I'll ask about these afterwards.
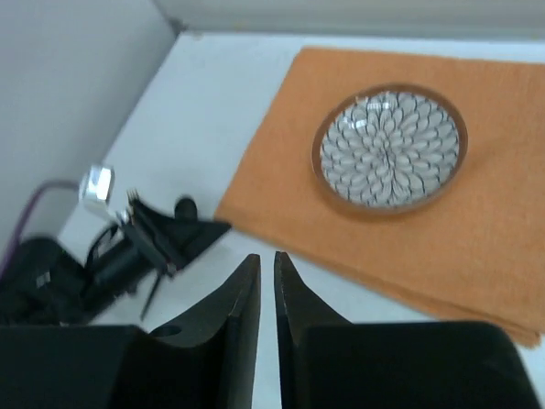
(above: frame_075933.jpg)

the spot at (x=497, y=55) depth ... 0.522m.
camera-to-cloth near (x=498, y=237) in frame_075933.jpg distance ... 0.413m.
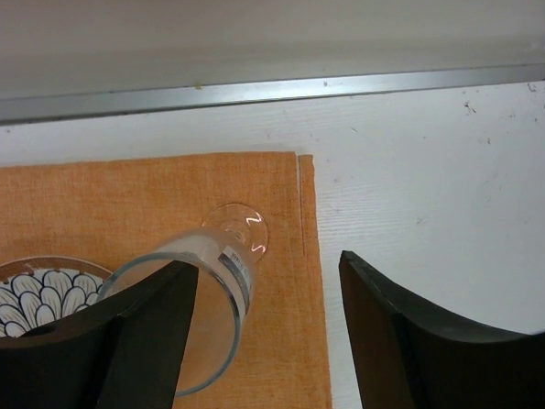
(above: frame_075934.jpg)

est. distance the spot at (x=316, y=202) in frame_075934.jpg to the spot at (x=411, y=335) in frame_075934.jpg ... 0.296m.
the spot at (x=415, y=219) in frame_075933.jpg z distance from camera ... 0.455m.
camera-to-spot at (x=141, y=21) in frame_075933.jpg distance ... 0.838m.
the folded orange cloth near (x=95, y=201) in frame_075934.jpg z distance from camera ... 0.333m.
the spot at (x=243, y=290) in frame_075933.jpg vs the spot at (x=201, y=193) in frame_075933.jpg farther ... The spot at (x=201, y=193) in frame_075933.jpg.
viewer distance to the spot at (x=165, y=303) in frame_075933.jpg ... 0.549m.
